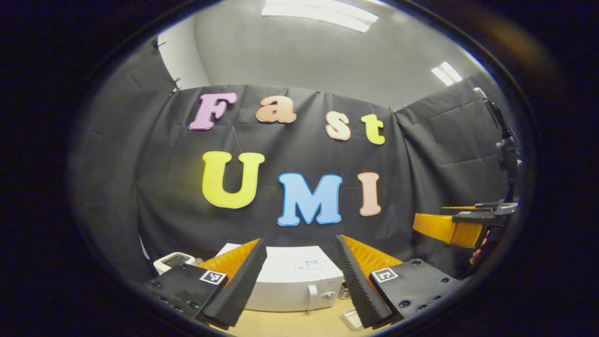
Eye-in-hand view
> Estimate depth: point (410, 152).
The camera is 38.0 in from point (410, 152).
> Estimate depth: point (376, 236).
The camera is 31.1 in from point (376, 236).
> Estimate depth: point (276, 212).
The camera is 28.7 in from point (276, 212).
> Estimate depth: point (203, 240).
The camera is 22.3 in from point (203, 240).
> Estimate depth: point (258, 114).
The camera is 34.1 in from point (258, 114).
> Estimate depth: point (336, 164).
The camera is 35.1 in from point (336, 164).
